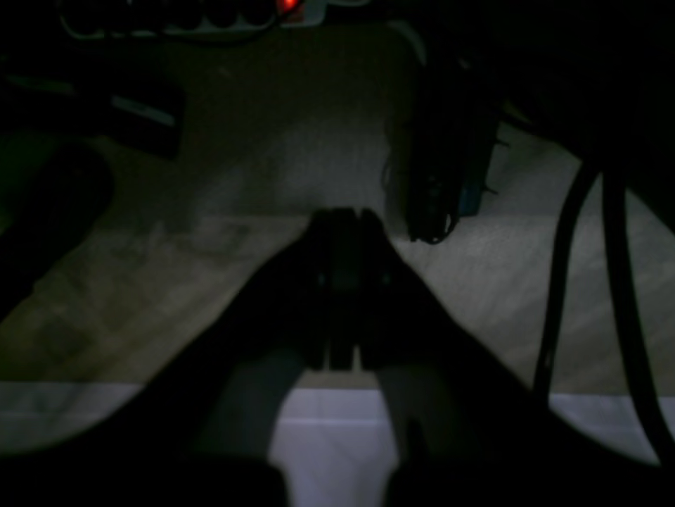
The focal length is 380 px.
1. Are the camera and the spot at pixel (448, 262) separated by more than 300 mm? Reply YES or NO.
YES
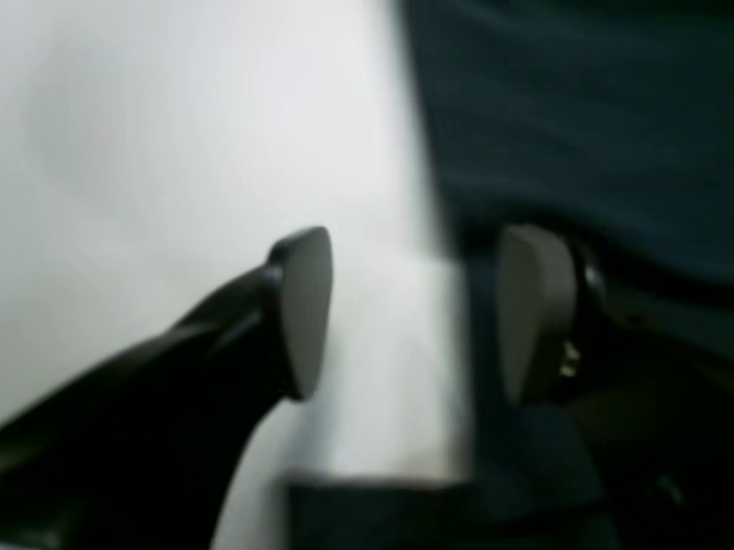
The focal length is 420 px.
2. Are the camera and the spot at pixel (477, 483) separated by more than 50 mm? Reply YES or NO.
YES
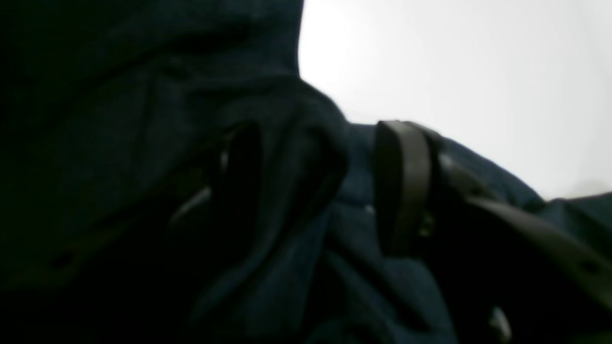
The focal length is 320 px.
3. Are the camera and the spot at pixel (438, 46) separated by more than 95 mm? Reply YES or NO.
YES
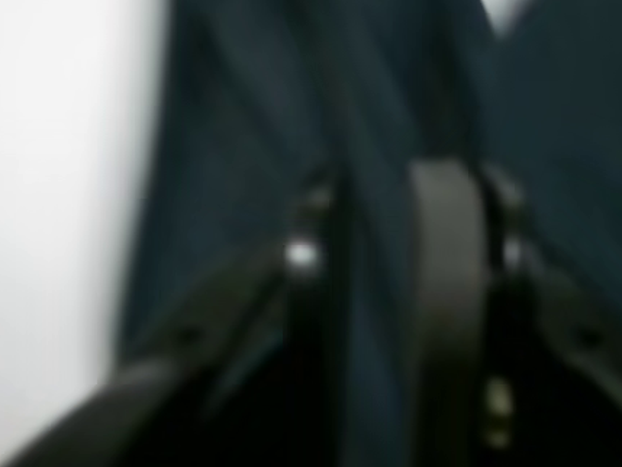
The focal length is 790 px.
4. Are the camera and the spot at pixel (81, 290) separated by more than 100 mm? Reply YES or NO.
YES
